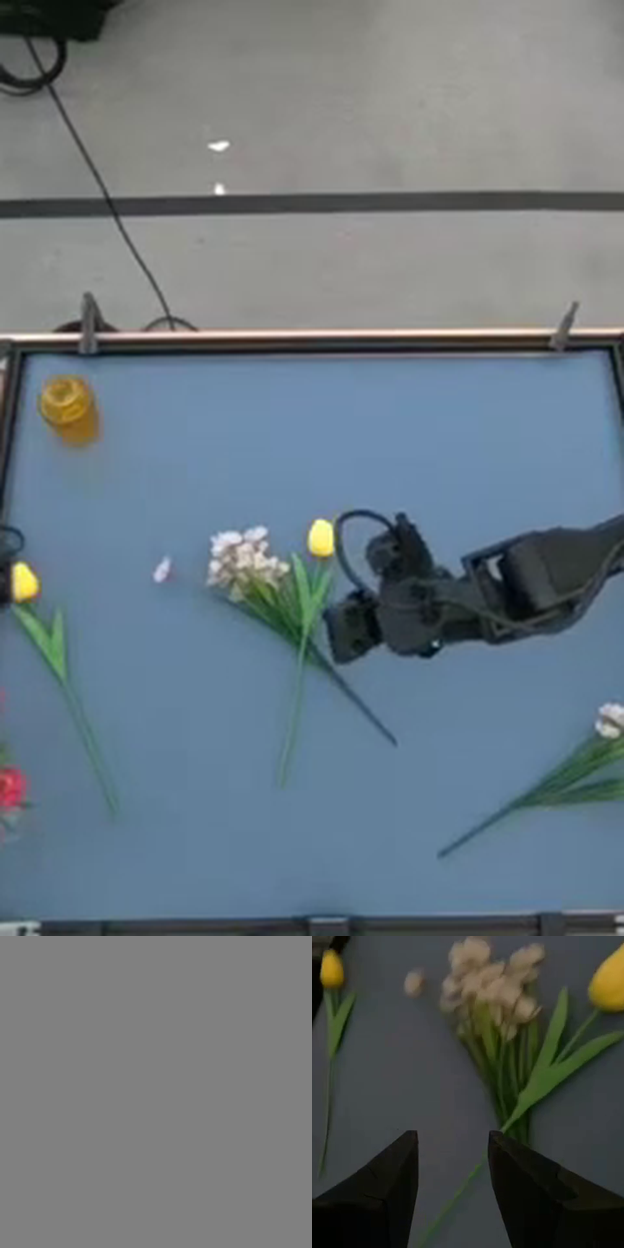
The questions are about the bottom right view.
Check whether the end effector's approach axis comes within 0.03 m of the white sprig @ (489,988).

no

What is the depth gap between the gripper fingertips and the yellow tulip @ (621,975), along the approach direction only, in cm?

Something like 11.5 cm.

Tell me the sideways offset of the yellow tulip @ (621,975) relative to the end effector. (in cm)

Best guess: 12.3 cm right.

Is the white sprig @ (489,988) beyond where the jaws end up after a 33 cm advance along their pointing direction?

no

